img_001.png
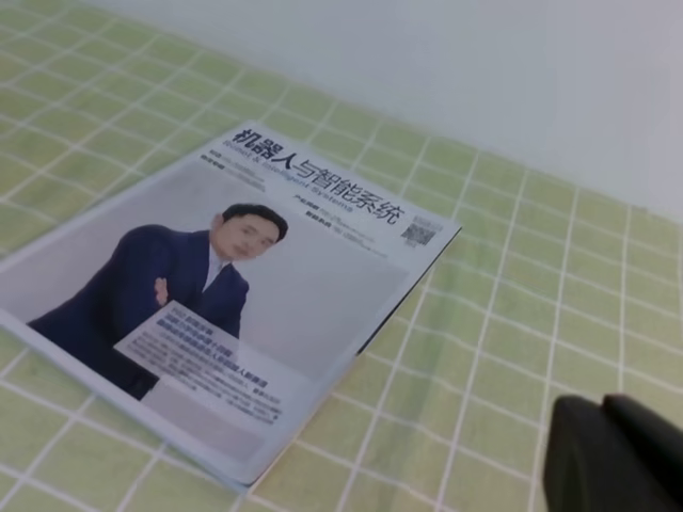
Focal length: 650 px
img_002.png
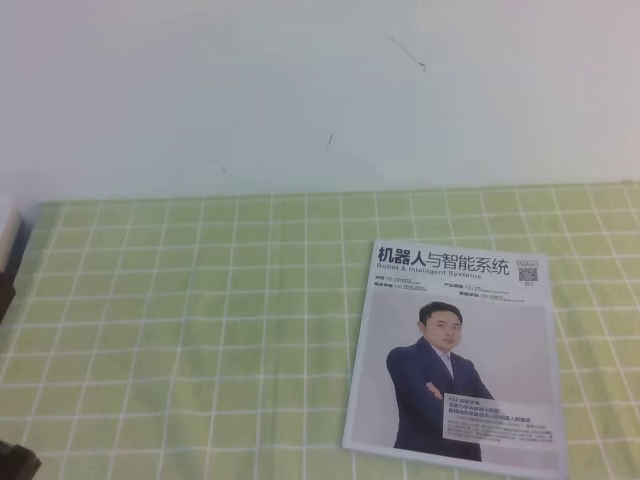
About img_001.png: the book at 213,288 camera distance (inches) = 16.6
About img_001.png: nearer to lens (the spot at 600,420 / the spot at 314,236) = spot at 600,420
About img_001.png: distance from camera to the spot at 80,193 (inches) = 18.0
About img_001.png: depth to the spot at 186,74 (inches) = 23.3
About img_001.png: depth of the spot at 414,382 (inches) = 15.9
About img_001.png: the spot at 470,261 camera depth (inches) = 19.5
